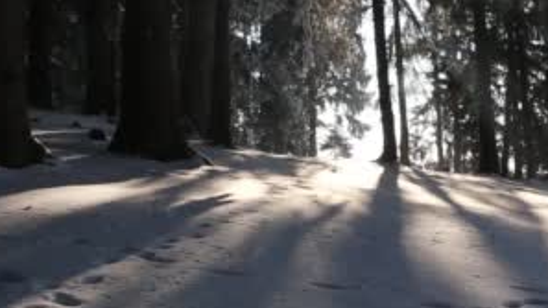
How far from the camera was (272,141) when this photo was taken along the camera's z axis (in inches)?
955

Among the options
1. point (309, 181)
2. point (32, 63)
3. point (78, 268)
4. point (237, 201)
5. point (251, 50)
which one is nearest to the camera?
point (78, 268)

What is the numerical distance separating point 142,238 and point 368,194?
3.73 metres

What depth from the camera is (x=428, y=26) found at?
53.8ft

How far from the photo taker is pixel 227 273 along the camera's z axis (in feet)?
11.5

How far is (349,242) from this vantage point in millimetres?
4474

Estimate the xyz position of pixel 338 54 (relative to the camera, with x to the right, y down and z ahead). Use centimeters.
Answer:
(168, -258, 1638)

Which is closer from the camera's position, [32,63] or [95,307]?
[95,307]

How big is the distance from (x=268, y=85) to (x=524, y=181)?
1095 centimetres

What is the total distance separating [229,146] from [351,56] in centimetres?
521

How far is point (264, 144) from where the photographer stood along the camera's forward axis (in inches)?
983

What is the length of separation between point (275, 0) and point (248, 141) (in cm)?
972

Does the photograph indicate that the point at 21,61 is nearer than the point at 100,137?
Yes

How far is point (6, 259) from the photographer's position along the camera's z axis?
3500mm

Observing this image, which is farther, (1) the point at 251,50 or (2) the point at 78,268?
(1) the point at 251,50

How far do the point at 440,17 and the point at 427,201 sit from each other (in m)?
10.2

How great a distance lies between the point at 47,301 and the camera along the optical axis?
115 inches

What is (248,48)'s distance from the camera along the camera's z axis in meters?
21.3

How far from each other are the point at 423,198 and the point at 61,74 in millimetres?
19059

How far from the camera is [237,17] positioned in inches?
766

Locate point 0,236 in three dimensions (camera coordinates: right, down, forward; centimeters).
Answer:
(-152, 46, 391)

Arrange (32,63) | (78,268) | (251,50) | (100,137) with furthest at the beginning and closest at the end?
(251,50)
(32,63)
(100,137)
(78,268)

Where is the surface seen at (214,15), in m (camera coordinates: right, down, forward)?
(-1.26, -3.04, 14.13)
